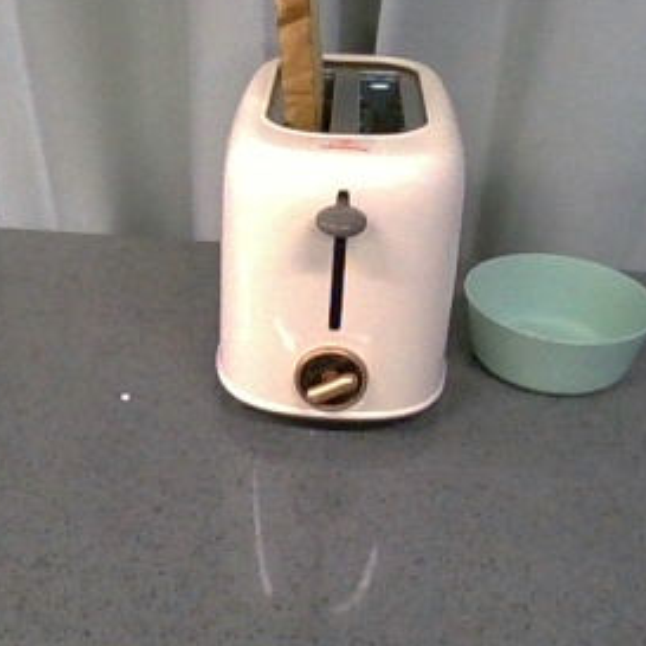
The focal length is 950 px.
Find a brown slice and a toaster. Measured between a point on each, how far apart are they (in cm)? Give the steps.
Brown slice: pixel (296, 8), depth ≈ 49.9 cm
Toaster: pixel (344, 211), depth ≈ 45.0 cm
Gap across the image ≈ 11.8 cm
Depth gap = 49.9 - 45.0 = 4.9 cm
Straight-line distance = √(gap across the image² + depth gap²) = √(11.8² + 4.9²) = 12.8 cm
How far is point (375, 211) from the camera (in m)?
0.47
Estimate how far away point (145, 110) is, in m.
0.74
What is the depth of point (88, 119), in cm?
73.6
